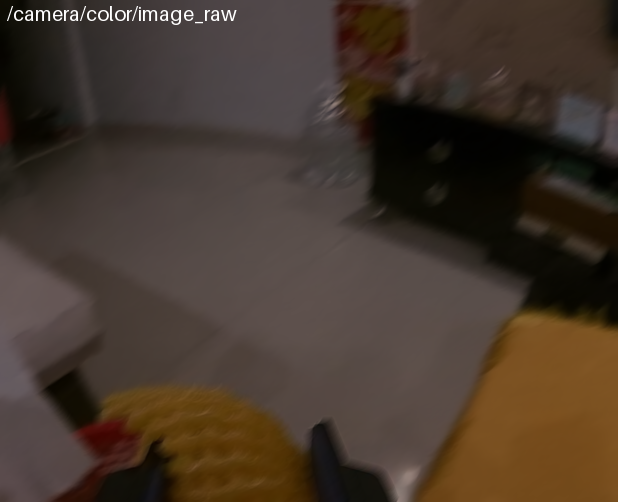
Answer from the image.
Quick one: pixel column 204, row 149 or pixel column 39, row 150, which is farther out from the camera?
pixel column 39, row 150
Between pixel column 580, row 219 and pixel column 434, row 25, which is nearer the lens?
pixel column 580, row 219
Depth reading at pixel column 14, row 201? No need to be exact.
roughly 7 ft
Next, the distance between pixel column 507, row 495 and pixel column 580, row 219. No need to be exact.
roughly 4 ft
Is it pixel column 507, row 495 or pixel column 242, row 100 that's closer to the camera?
pixel column 507, row 495
